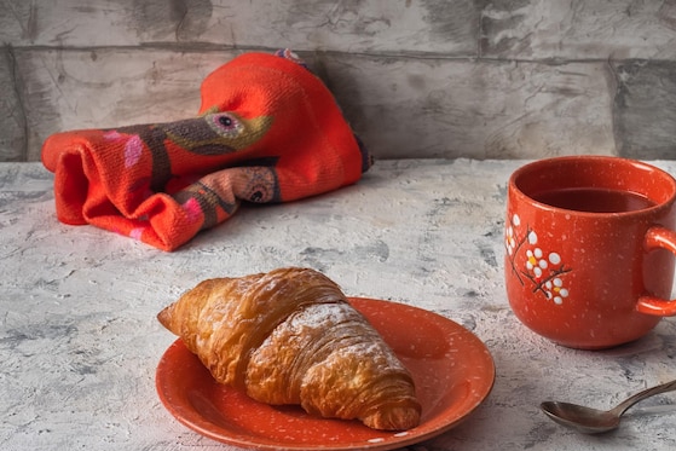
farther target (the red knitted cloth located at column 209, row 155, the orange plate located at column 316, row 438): The red knitted cloth
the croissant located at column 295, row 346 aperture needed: 0.068 metres
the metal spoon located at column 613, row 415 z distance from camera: 0.799 metres
